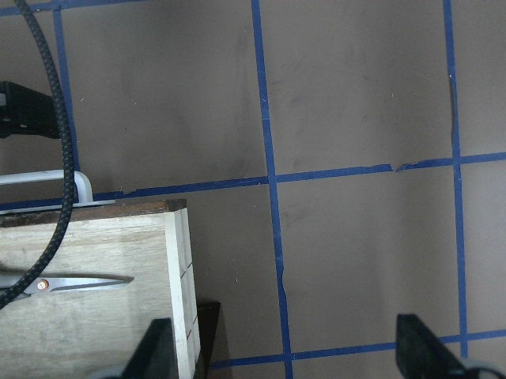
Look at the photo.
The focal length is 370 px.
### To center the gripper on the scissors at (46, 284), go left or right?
Left.

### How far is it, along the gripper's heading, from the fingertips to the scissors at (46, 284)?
17.9 cm.

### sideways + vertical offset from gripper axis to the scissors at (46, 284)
Left by 21.0 cm, then down by 5.0 cm.

